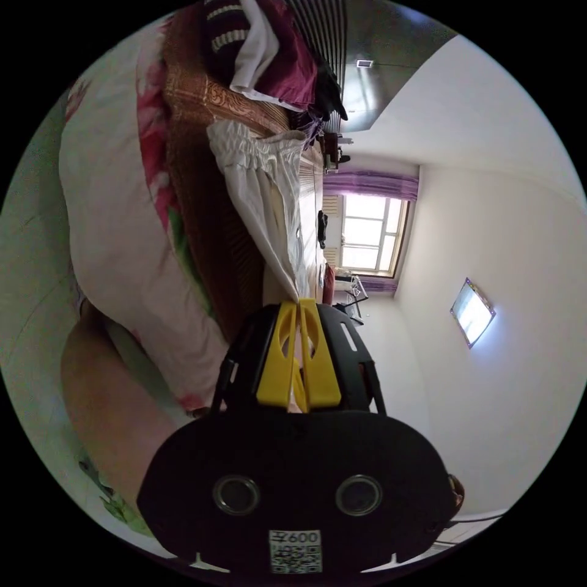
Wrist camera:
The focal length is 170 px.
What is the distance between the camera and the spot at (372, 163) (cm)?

around 416.4 cm

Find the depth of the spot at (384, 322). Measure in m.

around 6.238 m

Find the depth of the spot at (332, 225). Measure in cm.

around 576.5 cm

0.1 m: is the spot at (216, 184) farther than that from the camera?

yes

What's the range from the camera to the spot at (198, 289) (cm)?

around 31.8 cm

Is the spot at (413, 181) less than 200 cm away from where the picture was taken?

no

